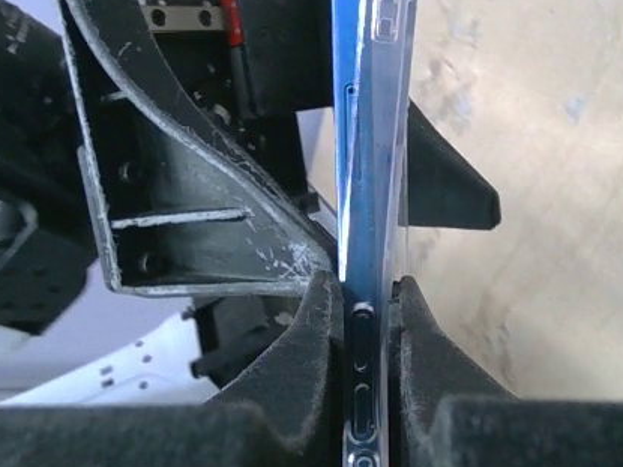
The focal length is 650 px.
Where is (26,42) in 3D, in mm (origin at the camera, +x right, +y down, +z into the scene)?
(-114, -77, 272)

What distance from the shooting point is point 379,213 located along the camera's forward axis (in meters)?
0.124

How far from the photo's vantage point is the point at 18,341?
361 mm

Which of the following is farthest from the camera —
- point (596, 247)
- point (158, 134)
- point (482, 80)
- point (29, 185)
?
point (482, 80)

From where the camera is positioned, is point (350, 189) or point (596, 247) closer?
point (350, 189)

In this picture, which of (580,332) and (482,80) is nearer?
(580,332)

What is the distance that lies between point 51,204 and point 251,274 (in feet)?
0.520

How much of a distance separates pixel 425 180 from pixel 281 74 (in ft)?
0.238

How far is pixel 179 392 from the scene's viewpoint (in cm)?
43.4

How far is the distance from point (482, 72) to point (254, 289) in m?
0.308

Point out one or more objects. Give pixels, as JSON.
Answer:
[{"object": "clear soft plastic phone case", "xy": [397, 30]}]

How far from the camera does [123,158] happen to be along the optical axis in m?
0.210

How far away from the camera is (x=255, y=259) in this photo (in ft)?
0.628

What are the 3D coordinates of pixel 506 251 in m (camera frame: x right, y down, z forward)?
(0.124, 0.011, 0.404)

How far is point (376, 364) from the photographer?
0.102 metres

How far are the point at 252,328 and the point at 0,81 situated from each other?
219mm

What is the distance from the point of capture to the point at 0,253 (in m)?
0.318

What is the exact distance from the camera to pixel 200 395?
0.430 meters
